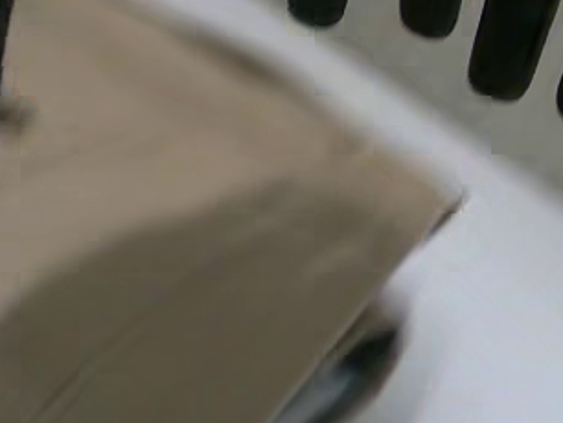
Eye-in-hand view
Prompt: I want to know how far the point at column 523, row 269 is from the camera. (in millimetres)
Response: ~433 millimeters.

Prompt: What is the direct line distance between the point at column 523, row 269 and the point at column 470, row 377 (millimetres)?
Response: ~144 millimeters.

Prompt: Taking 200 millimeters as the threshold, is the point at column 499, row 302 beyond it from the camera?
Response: Yes.

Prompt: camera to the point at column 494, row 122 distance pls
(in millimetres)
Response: ~599 millimeters.

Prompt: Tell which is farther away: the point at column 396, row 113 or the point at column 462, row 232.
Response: The point at column 396, row 113.

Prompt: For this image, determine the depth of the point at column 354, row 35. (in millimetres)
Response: ~630 millimeters.

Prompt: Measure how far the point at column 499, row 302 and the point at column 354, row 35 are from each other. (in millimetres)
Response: ~323 millimeters.

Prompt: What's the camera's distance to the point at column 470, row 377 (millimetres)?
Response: ~310 millimeters.

